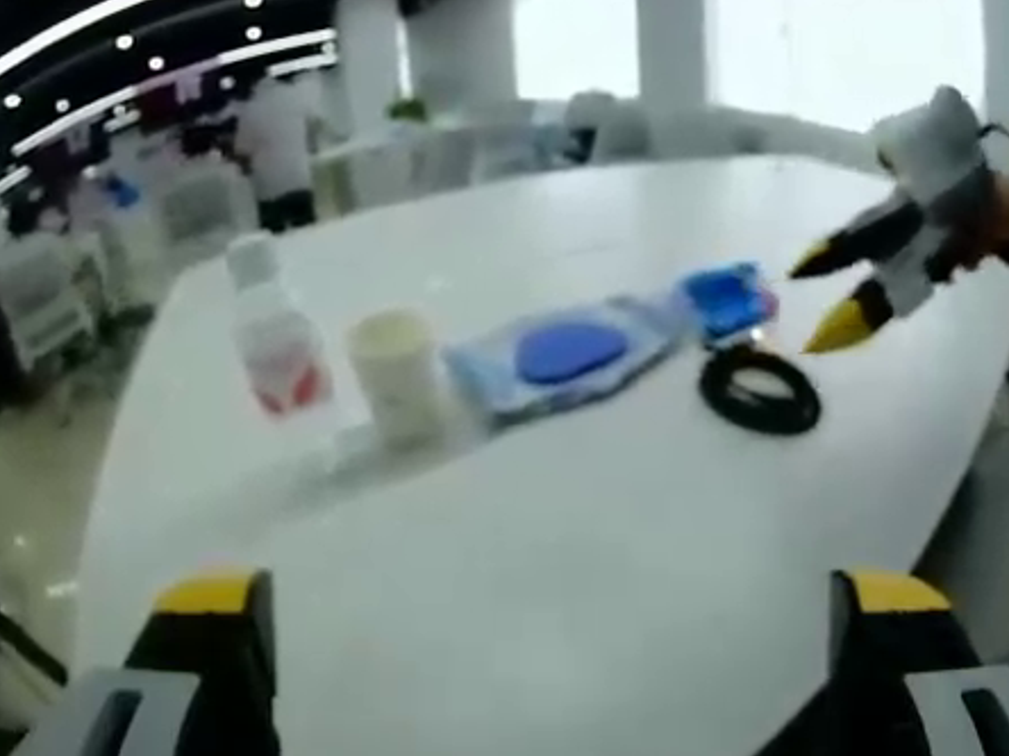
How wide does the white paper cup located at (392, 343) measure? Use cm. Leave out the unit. 5.3
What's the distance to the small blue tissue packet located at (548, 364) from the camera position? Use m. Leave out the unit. 0.420
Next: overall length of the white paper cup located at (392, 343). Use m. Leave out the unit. 0.102
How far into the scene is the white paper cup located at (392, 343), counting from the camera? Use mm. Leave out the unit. 325
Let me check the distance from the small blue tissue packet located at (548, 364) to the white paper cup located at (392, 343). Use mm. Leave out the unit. 146
